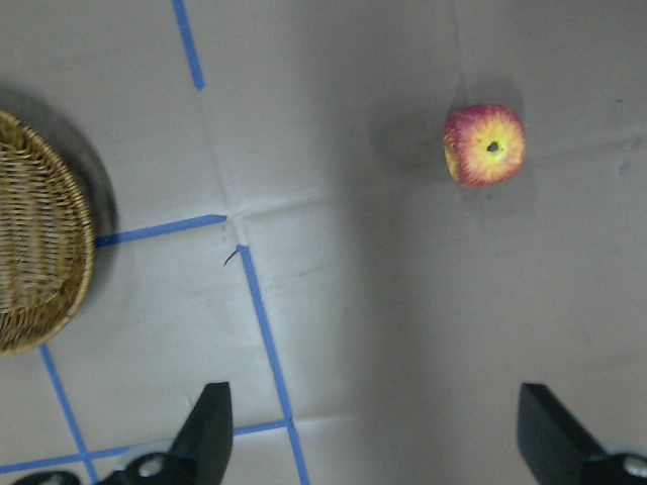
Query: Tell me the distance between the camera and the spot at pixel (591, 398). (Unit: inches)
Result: ~19.7 inches.
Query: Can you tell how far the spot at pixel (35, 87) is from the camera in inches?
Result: ~16.8 inches.
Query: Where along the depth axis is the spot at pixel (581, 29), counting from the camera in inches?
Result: ~16.1 inches.
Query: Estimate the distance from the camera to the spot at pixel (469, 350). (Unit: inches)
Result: ~19.2 inches.
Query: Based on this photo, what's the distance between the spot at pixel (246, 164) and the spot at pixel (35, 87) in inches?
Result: ~7.9 inches.
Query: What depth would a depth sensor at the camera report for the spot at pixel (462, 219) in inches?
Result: ~17.9 inches.
